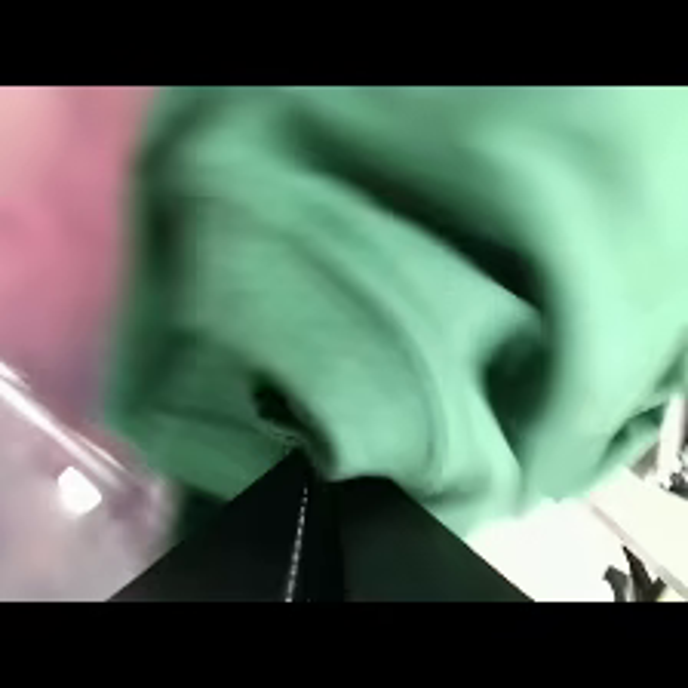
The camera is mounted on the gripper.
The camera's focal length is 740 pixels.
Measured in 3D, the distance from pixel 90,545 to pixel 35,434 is four centimetres.
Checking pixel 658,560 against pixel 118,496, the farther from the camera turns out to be pixel 658,560.
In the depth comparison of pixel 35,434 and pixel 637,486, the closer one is pixel 35,434.
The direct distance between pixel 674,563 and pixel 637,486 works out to five centimetres.
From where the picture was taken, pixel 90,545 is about twenty-one centimetres away.
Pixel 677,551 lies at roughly forty centimetres from the camera.
